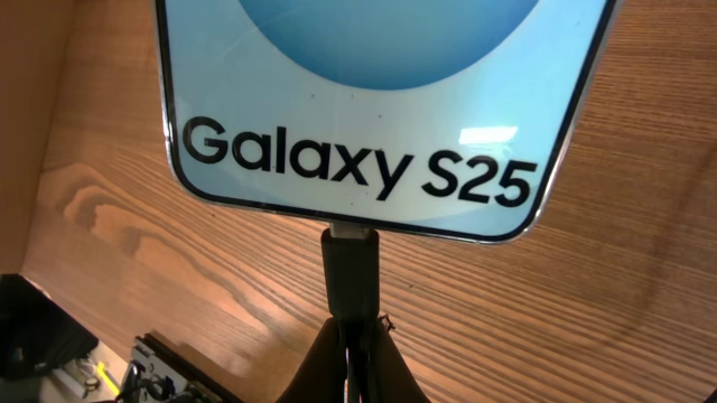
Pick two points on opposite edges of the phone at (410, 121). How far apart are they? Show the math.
Real span ≈ 6.8 cm
Opposite edges: (165, 121), (574, 121)
Span in pixels = 574 - 165 = 409 px
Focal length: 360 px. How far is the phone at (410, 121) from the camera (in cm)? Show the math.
Depth = focal length * real span / span in pixels = 360 * 6.8 / 409 = 6.0 cm
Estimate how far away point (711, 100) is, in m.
0.24
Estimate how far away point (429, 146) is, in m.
0.06
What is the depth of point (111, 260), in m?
0.53
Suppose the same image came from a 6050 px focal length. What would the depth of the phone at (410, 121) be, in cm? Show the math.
Depth = focal length * real span / span in pixels = 6050 * 6.8 / 409 = 100.6 cm
